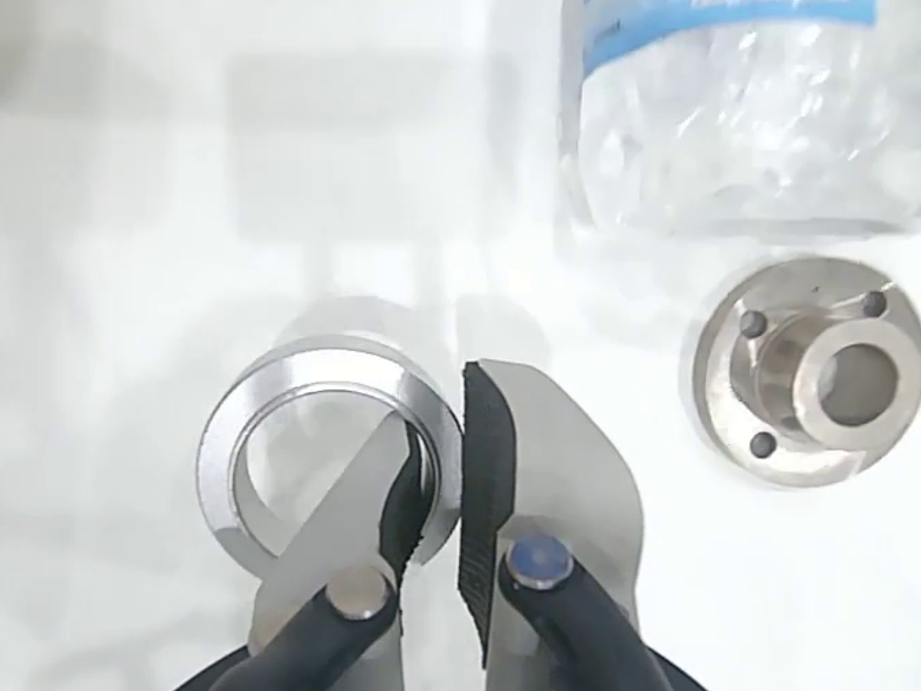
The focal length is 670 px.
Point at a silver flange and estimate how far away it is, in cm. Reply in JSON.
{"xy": [812, 357], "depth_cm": 14.6}
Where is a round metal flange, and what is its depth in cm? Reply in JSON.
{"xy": [337, 362], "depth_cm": 11.9}
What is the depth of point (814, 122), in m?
0.111
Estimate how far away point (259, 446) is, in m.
0.172
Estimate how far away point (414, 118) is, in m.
0.157
